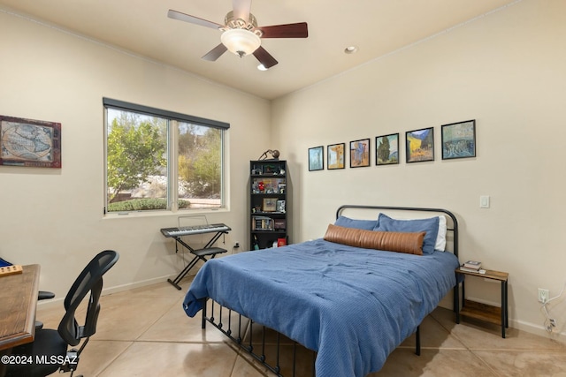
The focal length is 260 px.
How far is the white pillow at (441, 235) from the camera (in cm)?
275.6
